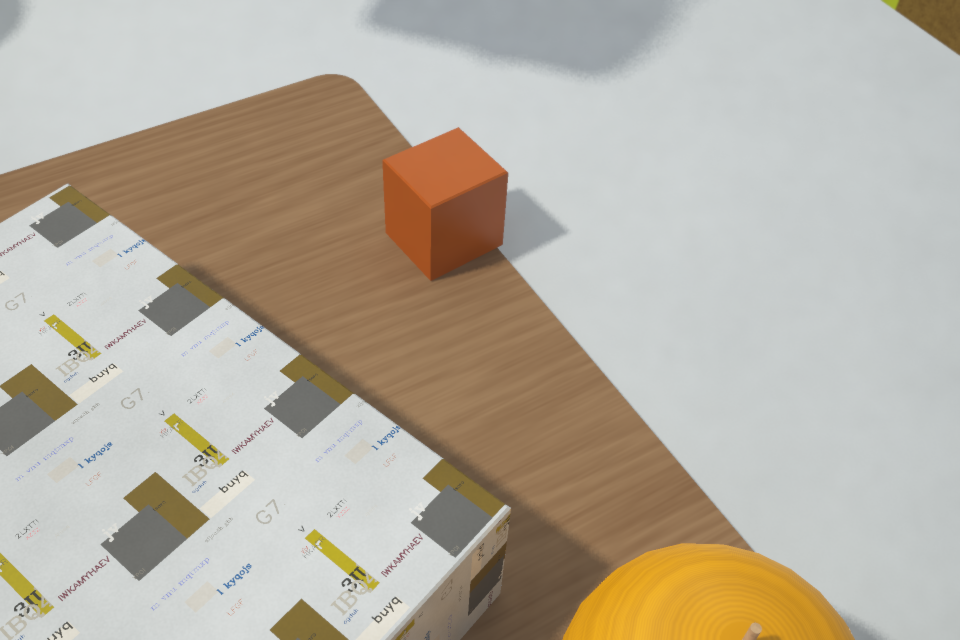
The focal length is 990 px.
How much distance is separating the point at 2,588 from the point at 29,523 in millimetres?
18

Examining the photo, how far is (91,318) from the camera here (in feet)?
1.01

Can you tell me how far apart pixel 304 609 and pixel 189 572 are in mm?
32

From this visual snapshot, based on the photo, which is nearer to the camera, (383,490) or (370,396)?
(383,490)

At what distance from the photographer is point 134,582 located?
25.3cm

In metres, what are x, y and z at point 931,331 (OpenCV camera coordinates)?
(0.181, 0.005, 0.396)

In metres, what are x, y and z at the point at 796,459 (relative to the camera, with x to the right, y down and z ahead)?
(0.113, 0.050, 0.354)

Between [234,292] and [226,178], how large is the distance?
68mm

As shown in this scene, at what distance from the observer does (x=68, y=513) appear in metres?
0.27

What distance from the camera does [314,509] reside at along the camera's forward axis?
0.27m

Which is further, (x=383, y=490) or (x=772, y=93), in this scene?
(x=772, y=93)

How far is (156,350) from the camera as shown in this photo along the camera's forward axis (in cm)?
30.2

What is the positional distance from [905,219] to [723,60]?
0.430 ft

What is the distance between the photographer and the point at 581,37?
0.52 metres

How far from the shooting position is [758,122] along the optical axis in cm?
47.9

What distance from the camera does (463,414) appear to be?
358 mm
